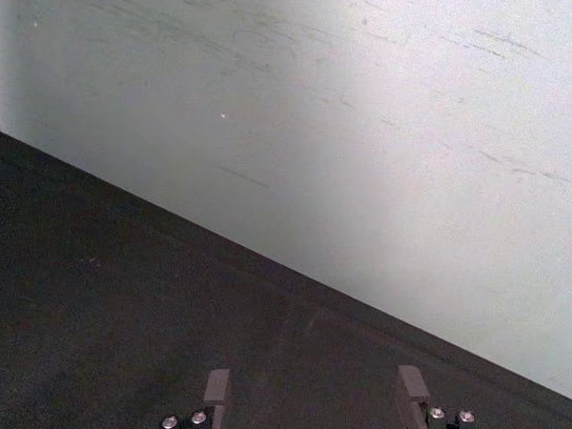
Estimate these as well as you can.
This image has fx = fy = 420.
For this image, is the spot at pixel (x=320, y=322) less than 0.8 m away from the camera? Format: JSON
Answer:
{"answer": true}
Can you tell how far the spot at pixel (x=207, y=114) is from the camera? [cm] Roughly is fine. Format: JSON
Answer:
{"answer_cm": 72}
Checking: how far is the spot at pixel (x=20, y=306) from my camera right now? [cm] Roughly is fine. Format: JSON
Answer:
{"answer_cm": 28}
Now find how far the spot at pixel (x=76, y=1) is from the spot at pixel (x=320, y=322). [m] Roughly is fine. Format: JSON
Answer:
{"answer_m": 0.72}
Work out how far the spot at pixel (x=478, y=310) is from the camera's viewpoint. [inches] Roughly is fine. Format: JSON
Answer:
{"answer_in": 27}
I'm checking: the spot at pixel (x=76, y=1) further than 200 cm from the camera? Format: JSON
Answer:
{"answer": false}
